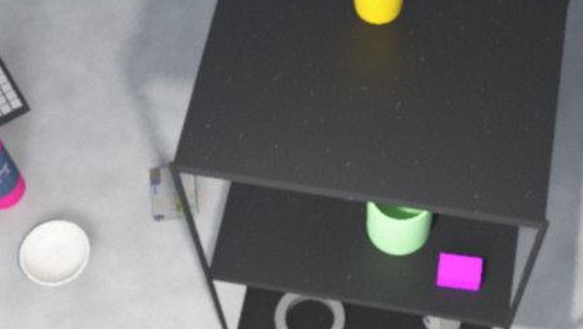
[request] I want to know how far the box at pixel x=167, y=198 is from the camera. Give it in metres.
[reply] 1.82 metres.
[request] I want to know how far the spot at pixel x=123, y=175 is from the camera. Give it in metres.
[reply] 1.88 metres.
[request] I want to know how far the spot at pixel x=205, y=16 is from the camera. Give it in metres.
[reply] 2.01 metres.
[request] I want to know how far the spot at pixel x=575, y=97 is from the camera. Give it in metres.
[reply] 1.90 metres.
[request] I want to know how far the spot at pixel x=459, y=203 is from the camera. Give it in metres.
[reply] 1.12 metres.
